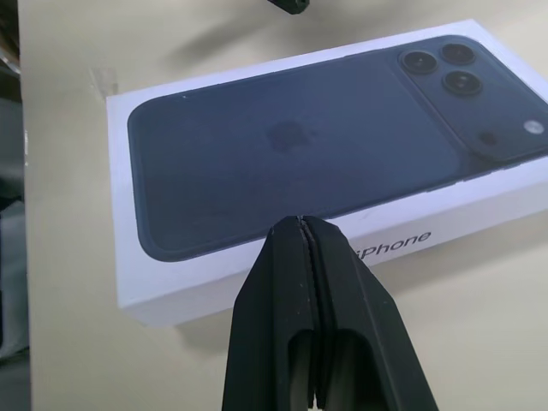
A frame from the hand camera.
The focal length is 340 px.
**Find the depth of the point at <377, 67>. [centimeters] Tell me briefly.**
14.5 centimetres from the camera.

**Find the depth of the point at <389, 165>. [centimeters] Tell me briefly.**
11.6 centimetres from the camera.

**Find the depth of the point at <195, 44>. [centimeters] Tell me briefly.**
19.8 centimetres from the camera.

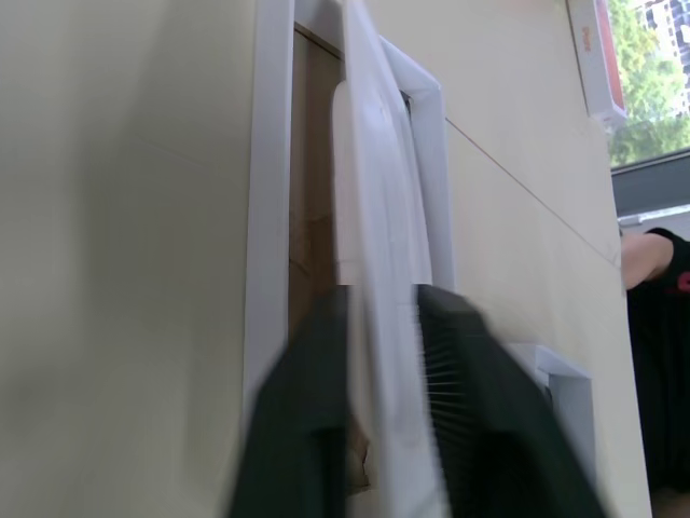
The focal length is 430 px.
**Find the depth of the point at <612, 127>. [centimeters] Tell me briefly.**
55.8 centimetres from the camera.

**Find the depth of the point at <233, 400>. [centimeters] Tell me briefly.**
12.3 centimetres from the camera.

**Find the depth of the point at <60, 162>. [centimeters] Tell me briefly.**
10.0 centimetres from the camera.

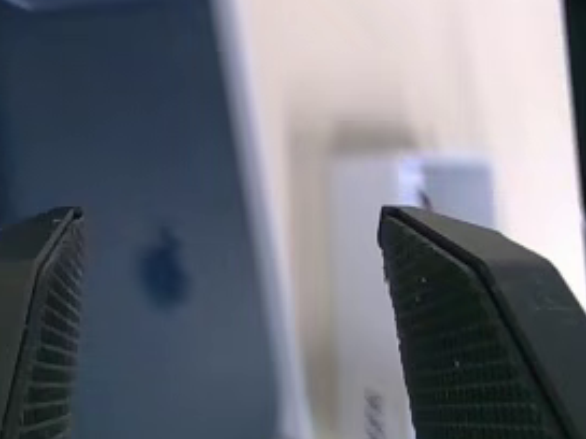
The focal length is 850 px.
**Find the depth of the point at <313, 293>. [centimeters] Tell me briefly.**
27.5 centimetres from the camera.

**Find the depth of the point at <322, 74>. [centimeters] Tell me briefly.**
28.0 centimetres from the camera.

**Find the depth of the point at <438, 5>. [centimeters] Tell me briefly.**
37.8 centimetres from the camera.

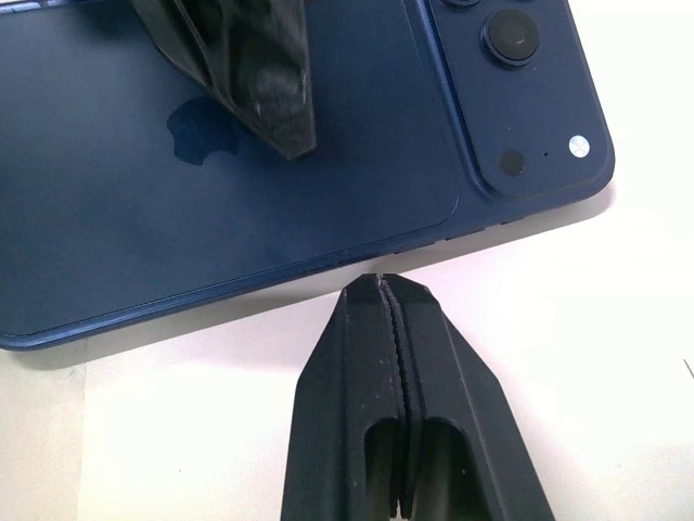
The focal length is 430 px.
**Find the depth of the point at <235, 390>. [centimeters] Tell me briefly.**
9.6 centimetres from the camera.

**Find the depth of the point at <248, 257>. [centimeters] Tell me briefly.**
9.6 centimetres from the camera.

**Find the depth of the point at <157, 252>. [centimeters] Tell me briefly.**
9.4 centimetres from the camera.

